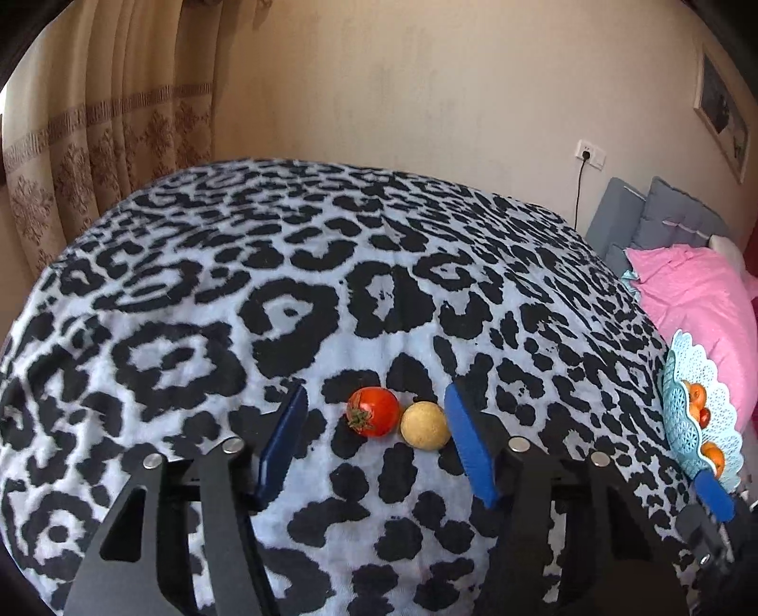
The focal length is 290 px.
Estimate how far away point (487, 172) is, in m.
0.987
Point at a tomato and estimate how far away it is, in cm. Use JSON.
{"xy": [372, 413], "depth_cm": 13.6}
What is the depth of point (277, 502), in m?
0.112
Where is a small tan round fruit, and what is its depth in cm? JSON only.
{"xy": [425, 429], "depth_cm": 13.7}
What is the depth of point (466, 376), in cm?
18.5
